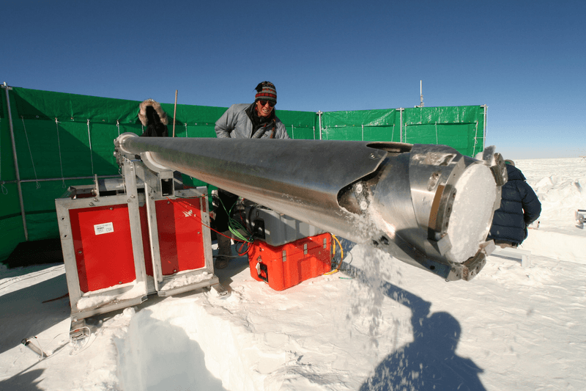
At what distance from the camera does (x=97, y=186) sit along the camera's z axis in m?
2.56

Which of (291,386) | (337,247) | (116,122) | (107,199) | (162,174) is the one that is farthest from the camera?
(116,122)

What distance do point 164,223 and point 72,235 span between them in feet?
2.50

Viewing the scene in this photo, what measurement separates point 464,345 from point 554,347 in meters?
0.69

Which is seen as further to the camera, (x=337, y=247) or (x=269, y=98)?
(x=337, y=247)

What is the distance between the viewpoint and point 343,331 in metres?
2.47

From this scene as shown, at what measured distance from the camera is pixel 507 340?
2291 mm

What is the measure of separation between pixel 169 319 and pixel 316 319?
1.52 metres

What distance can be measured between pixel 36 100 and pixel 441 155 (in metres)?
6.57

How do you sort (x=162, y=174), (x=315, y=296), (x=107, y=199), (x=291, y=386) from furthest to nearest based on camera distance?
(x=315, y=296) → (x=107, y=199) → (x=162, y=174) → (x=291, y=386)

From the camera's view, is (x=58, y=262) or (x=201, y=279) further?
(x=58, y=262)

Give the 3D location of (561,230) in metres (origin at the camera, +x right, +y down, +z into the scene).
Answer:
(4.90, 0.64, 5.12)

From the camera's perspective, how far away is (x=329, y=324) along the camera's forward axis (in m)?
2.57

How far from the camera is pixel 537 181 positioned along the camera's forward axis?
1003cm

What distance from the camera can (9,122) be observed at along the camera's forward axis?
470 cm

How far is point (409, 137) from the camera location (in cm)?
794

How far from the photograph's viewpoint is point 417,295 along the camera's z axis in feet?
9.99

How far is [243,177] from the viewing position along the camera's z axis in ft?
2.88

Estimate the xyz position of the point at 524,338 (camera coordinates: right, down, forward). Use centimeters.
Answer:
(191, 118, 232)

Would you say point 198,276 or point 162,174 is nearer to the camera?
point 162,174

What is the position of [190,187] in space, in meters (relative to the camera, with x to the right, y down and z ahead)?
(-1.15, -0.09, 3.17)

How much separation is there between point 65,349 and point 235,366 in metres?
1.39

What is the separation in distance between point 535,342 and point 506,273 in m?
1.40
